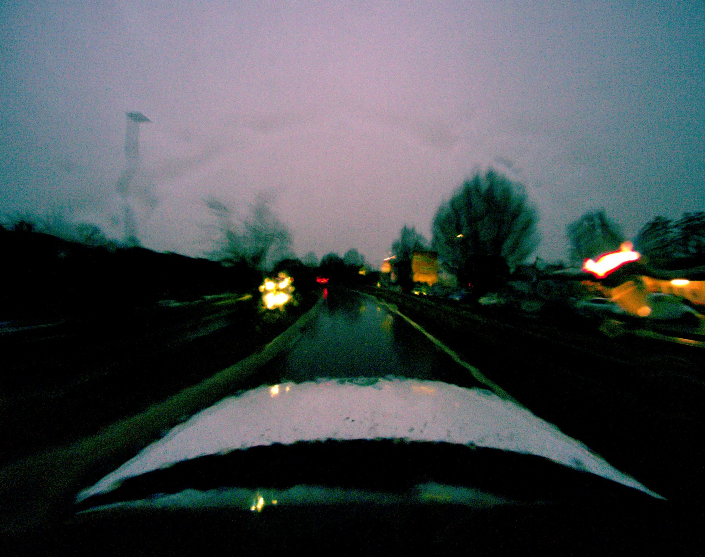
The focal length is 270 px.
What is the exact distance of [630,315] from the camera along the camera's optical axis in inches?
836

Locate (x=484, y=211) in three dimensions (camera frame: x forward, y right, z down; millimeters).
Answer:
(12797, 6380, -3204)

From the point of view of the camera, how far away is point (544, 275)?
46759mm

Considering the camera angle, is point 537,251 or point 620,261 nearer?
point 537,251

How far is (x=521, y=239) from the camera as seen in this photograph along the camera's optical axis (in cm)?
1124

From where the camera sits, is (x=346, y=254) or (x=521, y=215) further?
(x=346, y=254)

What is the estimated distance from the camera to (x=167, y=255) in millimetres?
19648

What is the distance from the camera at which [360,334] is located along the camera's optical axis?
7160 millimetres

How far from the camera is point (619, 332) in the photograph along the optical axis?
14003mm

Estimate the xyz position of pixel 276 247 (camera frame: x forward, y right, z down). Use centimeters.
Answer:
(751, -213, -86)

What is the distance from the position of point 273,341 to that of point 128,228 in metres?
9.50

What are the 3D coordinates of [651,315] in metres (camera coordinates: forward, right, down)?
(20.55, 23.39, 2.89)

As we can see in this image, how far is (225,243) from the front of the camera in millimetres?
7226

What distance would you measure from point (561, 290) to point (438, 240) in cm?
4267

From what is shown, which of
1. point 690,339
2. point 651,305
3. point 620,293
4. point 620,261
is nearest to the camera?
point 690,339

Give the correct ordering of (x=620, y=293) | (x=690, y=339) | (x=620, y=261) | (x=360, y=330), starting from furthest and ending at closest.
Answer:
1. (x=620, y=293)
2. (x=620, y=261)
3. (x=690, y=339)
4. (x=360, y=330)

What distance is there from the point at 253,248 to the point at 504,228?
10356mm

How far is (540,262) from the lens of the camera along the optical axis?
5629 centimetres

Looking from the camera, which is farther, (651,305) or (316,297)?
(651,305)

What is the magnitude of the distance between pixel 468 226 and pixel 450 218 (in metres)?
1.02

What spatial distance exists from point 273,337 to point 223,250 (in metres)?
2.84

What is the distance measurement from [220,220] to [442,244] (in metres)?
10.0

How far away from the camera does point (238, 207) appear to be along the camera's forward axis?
22.9ft
